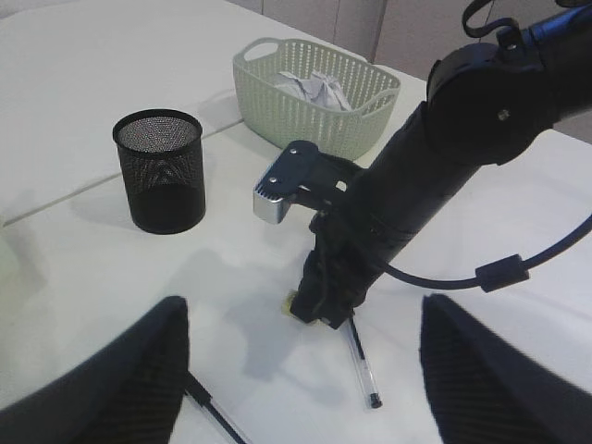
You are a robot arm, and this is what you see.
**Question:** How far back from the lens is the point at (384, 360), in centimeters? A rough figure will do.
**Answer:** The point at (384, 360) appears at a camera distance of 39 centimeters.

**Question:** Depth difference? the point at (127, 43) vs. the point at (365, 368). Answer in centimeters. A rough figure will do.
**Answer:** Seen from the camera, the point at (127, 43) lies further off than the point at (365, 368) by about 47 centimeters.

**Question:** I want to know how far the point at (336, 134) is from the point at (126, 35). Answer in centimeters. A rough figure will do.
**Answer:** The point at (126, 35) lies at a distance from the point at (336, 134) of about 55 centimeters.

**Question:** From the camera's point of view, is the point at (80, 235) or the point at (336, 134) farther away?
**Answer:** From the camera's viewpoint, the farther of the point at (336, 134) and the point at (80, 235) is the point at (336, 134).

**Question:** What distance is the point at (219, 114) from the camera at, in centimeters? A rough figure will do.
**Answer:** In this image, the depth of the point at (219, 114) is roughly 68 centimeters.

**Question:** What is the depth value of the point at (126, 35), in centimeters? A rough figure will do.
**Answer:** From the lens, the point at (126, 35) is about 88 centimeters away.

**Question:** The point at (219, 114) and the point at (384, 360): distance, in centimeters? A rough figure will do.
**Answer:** The distance of the point at (219, 114) from the point at (384, 360) is about 44 centimeters.

